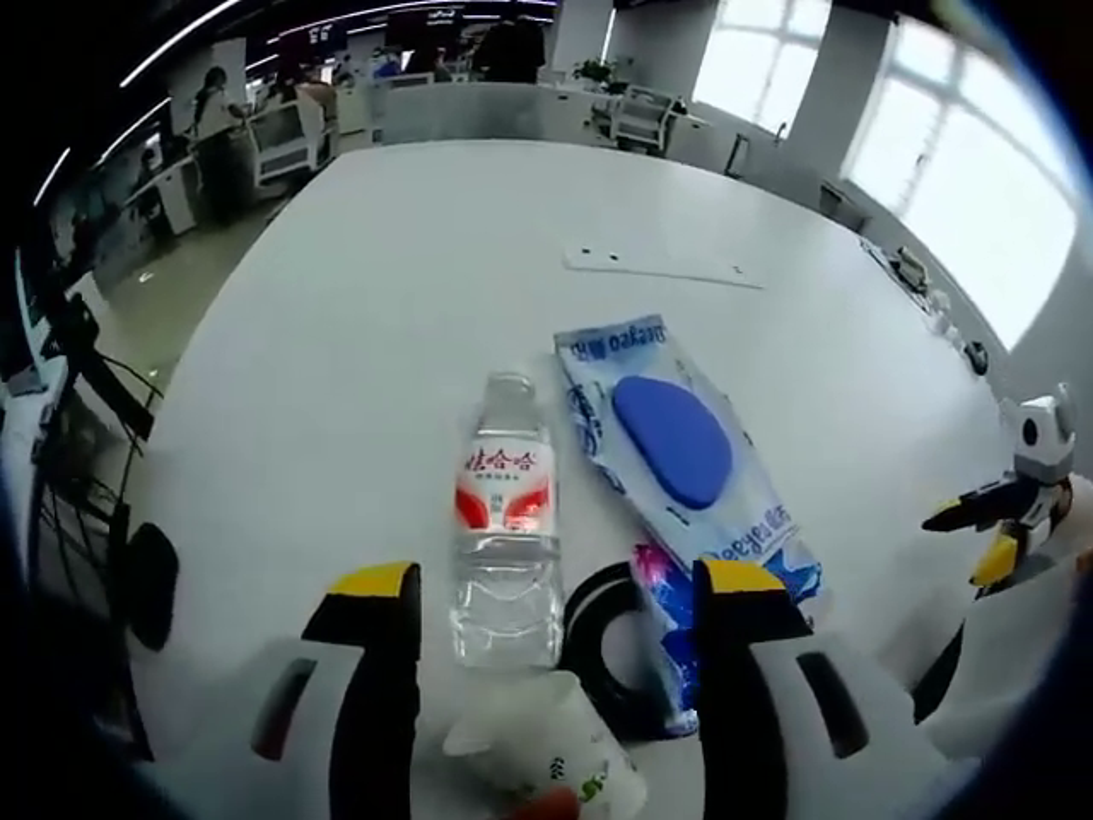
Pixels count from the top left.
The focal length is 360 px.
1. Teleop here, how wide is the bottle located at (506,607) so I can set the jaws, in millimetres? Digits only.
45
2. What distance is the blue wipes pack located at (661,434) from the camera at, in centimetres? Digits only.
23.6
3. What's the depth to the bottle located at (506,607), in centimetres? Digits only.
14.2
